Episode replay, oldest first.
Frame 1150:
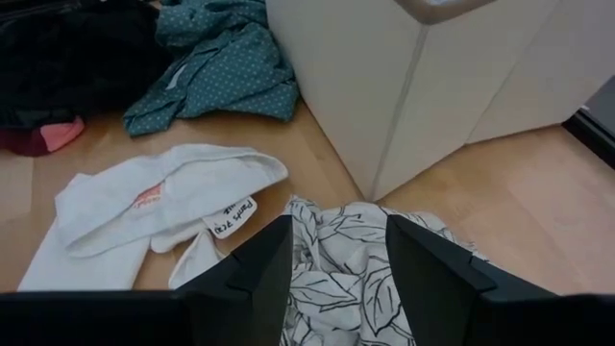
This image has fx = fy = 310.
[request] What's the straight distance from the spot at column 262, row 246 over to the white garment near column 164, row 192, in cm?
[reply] roughly 27.3 cm
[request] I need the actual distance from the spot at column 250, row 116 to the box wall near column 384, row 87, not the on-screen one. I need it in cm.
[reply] 23.0 cm
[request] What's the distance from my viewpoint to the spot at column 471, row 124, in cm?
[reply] Roughly 30.9 cm.
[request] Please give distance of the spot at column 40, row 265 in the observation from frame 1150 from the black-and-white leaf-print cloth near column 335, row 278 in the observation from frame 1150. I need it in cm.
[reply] Estimated: 28.2 cm.
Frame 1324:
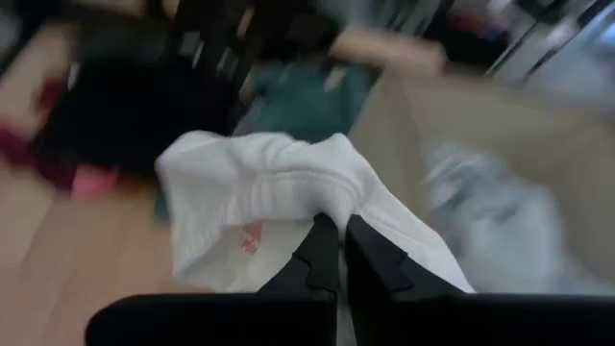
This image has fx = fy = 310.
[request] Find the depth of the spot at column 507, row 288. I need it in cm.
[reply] It's about 29.0 cm away.
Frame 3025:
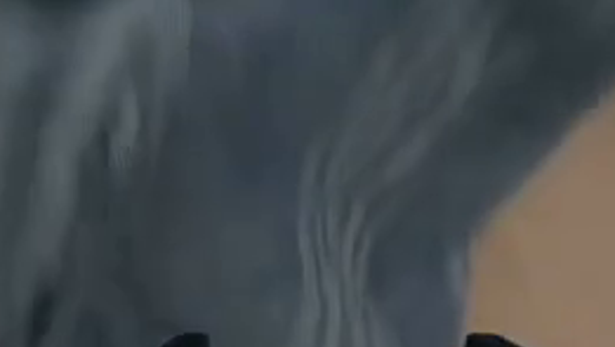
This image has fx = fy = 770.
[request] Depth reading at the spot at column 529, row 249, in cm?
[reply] About 38.3 cm.
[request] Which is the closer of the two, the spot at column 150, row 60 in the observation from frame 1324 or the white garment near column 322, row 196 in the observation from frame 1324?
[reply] The closer one is the white garment near column 322, row 196 in the observation from frame 1324.
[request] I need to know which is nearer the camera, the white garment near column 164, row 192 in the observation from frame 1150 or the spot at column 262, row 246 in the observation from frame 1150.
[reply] The spot at column 262, row 246 in the observation from frame 1150, it seems.
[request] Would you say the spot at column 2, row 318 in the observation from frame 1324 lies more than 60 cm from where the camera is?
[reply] No.
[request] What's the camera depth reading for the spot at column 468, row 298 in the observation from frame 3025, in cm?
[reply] Roughly 36.8 cm.
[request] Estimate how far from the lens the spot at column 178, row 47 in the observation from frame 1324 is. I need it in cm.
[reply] About 49.8 cm from the camera.
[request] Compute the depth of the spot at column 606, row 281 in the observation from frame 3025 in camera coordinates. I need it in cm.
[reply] 38.6 cm, roughly.
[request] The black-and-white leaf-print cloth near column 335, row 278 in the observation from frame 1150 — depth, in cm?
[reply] It's roughly 23.6 cm from the lens.
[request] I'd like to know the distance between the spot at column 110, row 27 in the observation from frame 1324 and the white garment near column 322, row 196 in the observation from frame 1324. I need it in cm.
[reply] Approximately 59.3 cm.
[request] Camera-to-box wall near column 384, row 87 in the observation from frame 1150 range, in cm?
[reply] 21.3 cm from the camera.
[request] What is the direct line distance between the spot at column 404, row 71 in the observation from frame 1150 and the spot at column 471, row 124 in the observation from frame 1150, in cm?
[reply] 16.2 cm
